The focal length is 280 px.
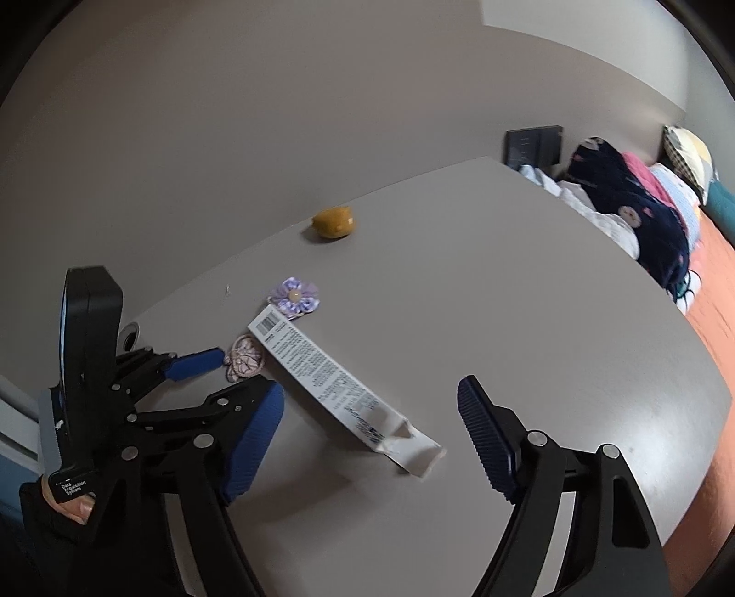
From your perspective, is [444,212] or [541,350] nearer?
[541,350]

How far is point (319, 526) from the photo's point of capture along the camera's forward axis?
140 millimetres

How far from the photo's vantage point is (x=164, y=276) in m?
0.282

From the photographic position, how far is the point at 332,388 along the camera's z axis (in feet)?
0.554

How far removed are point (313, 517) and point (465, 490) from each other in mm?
98

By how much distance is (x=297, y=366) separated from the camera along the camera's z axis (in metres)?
0.182

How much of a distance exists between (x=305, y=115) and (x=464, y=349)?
0.269 m

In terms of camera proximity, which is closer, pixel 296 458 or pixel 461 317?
pixel 296 458

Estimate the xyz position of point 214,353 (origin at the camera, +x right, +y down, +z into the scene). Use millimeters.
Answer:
(-131, 36, 210)

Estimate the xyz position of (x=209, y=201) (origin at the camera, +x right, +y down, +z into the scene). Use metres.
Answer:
(-0.174, -0.118, 0.254)

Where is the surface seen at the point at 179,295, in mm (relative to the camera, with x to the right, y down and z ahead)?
(-238, -19, 295)

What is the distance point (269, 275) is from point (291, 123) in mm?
163

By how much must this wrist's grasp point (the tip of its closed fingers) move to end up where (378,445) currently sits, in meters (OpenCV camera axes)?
(0.004, 0.039, 0.016)

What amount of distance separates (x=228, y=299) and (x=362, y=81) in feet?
0.902

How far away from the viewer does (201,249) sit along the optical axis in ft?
0.941

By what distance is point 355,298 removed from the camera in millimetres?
241

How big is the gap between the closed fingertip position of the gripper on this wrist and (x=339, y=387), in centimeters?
4.5

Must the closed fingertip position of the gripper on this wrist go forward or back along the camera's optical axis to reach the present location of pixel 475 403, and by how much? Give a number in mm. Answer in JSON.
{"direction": "back", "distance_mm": 38}

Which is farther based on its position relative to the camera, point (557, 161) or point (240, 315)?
point (557, 161)

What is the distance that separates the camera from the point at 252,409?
84mm

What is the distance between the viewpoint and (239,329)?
24.4cm

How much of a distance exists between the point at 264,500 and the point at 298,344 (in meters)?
0.116

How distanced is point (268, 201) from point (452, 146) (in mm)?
256

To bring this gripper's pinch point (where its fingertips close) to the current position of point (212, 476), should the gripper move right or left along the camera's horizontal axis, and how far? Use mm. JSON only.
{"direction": "left", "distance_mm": 44}

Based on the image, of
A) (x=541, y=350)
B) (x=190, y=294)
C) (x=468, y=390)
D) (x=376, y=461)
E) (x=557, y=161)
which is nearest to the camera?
(x=468, y=390)

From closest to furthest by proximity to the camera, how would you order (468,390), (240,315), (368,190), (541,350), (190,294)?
(468,390) < (541,350) < (240,315) < (190,294) < (368,190)

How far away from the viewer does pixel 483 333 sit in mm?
201
